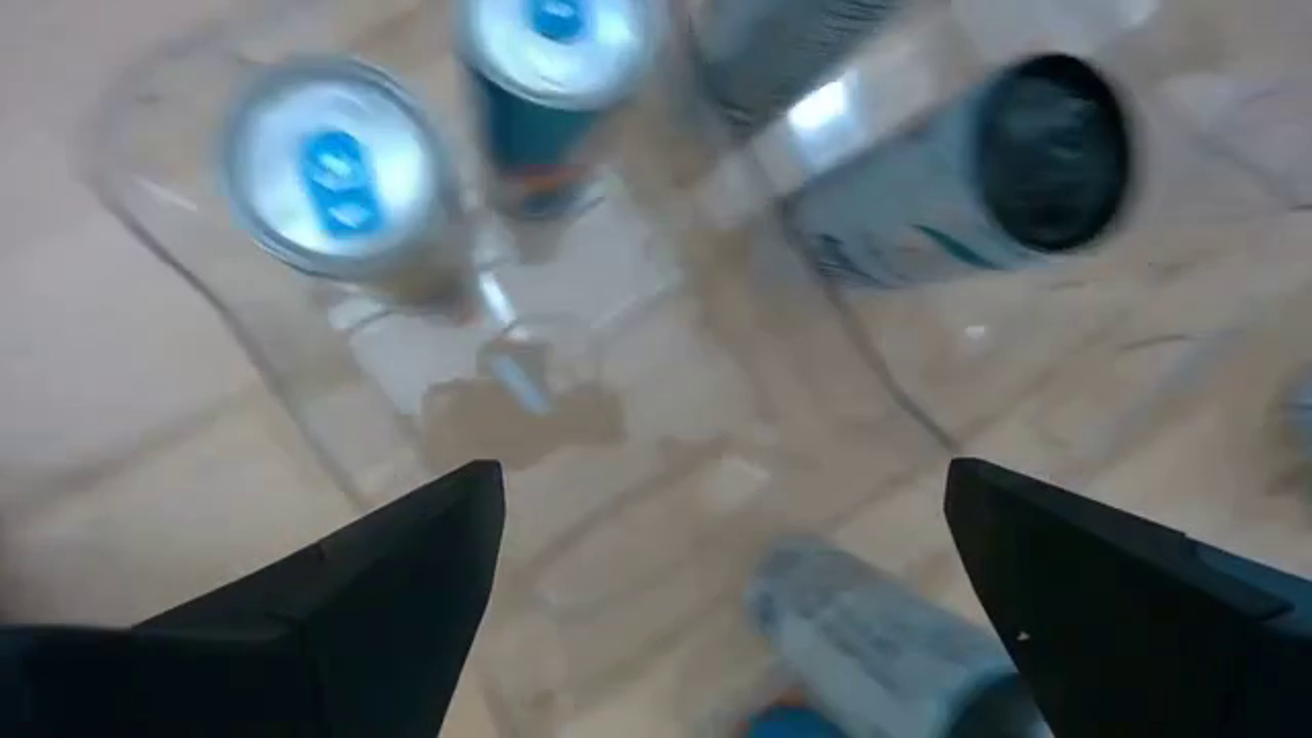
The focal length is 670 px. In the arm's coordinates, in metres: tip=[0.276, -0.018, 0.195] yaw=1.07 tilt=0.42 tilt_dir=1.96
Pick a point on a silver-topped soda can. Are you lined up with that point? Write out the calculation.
Silver-topped soda can: at (558, 52)
Going straight down, the gripper lands at: (566, 406)
Offset right in the picture ≈ -0.018 m
Offset up in the picture ≈ 0.100 m
Picture right, in the arm's axes = (cos(yaw), sin(yaw)) = (cos(1.07), sin(1.07)) = (0.480, 0.877)
Picture up, in the arm's axes = (-sin(yaw), cos(yaw)) = (-0.877, 0.480)
Move = offset right * picture right + offset up * picture up = -0.018 * (0.480, 0.877) + 0.100 * (-0.877, 0.480) = (-0.096, 0.032) m
New position = tip + move = (0.276, -0.018) + (-0.096, 0.032) = (0.180, 0.014) m
Distance to move = sqrt((-0.096)^2 + 0.032^2) = 0.101 m
Lined up (within 0.02 m)? 0.101 >= 0.02, so no
